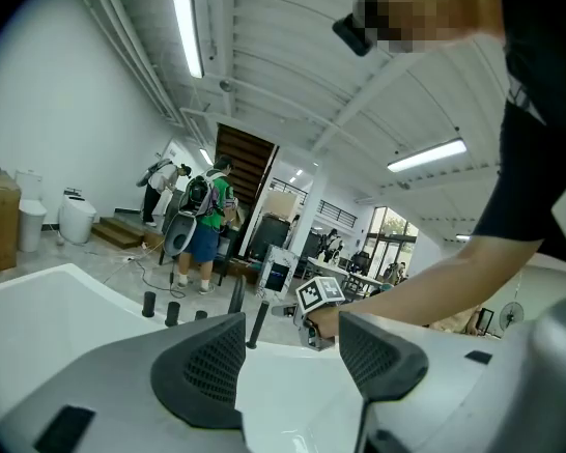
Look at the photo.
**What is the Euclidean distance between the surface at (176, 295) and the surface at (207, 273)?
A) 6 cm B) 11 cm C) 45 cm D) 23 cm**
C) 45 cm

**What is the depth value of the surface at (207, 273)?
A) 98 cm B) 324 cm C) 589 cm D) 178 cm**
D) 178 cm

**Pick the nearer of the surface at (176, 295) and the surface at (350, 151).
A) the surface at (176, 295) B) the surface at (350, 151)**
A) the surface at (176, 295)

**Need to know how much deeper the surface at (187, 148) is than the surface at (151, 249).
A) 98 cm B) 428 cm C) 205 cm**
C) 205 cm

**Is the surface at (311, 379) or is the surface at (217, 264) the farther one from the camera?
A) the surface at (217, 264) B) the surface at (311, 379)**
A) the surface at (217, 264)

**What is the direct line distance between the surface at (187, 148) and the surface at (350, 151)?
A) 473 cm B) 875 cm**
A) 473 cm

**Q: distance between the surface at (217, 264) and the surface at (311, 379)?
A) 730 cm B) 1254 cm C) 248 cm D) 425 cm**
C) 248 cm

